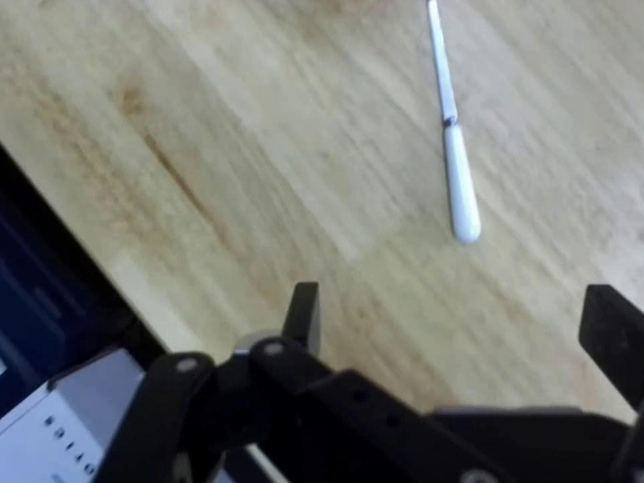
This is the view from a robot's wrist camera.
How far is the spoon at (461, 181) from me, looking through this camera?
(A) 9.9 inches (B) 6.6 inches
A
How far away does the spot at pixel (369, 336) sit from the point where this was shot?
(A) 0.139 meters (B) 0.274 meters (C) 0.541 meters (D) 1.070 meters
B
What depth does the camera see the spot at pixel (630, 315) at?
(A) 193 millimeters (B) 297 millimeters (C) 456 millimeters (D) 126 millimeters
D
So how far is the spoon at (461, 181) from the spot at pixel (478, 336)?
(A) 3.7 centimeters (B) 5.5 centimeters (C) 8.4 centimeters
C
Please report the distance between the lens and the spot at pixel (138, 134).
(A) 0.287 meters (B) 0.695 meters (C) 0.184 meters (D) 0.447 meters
A
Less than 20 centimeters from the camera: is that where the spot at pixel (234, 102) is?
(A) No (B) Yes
A
